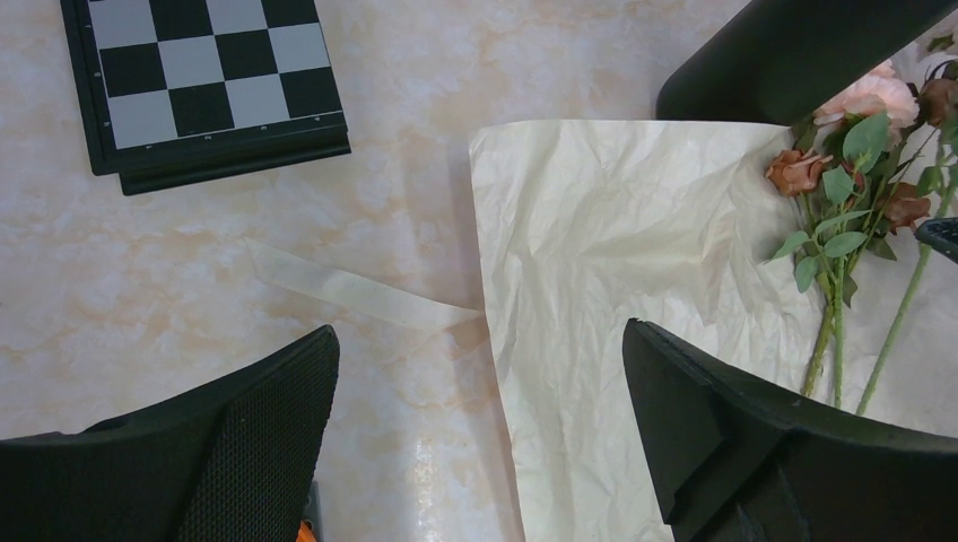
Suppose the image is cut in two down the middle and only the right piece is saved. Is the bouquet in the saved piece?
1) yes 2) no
1
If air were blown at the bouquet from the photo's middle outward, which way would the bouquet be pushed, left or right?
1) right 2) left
1
